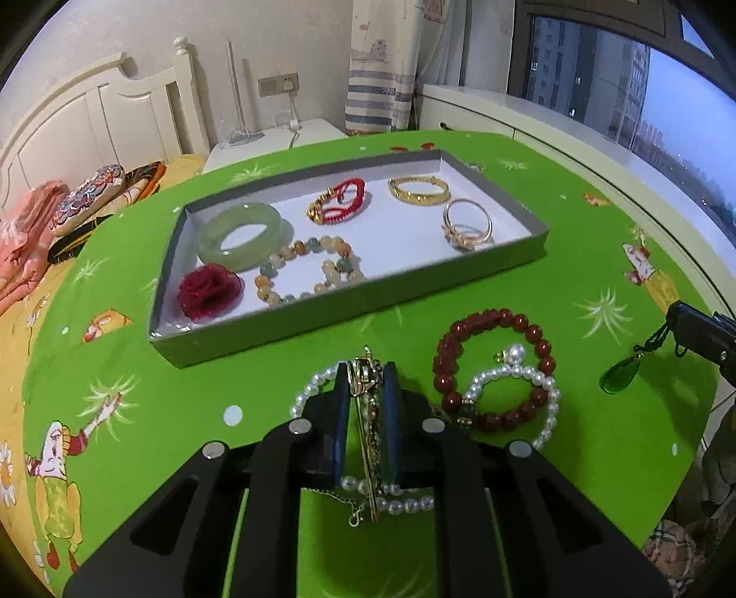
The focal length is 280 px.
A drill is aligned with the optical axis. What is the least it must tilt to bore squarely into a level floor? approximately 40°
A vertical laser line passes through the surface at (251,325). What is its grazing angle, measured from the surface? approximately 1°
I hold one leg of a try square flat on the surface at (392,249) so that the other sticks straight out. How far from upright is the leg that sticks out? approximately 0°
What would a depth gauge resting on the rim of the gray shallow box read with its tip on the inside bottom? approximately 29 millimeters
